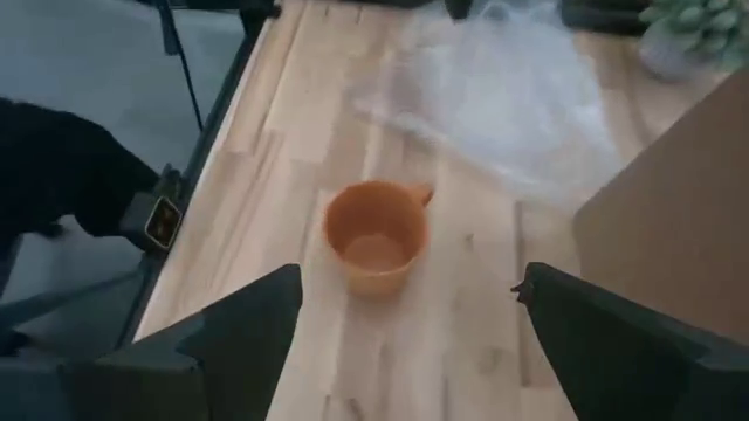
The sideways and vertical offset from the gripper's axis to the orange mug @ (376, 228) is 10 millimeters left and 96 millimeters down.
